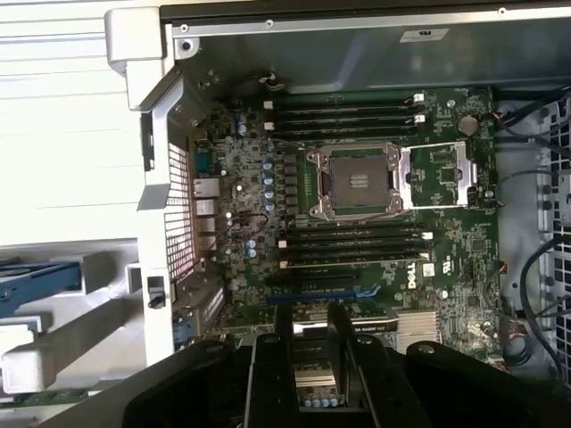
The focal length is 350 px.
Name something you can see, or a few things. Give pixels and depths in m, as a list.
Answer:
- motherboard (357, 178): 0.355 m

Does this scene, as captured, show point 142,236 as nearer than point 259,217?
Yes

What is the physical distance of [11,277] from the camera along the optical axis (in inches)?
10.60

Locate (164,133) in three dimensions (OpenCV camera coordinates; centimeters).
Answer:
(-7.6, -5.3, 22.1)

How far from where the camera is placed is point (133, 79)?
20.8cm

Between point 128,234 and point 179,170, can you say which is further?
point 128,234

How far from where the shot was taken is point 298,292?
36.1cm

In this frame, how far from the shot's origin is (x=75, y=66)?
372 millimetres

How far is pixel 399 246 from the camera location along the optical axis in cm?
35.5

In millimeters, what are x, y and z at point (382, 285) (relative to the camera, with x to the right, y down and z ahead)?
(98, 69, 360)

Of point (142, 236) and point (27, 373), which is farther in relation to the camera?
point (27, 373)

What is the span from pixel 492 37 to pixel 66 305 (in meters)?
0.459

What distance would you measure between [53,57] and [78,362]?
0.328 m

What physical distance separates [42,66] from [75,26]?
0.182 ft

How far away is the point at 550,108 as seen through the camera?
14.61 inches

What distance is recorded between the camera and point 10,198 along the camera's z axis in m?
0.377

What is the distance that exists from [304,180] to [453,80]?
0.175 metres

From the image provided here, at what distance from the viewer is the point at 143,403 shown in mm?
82
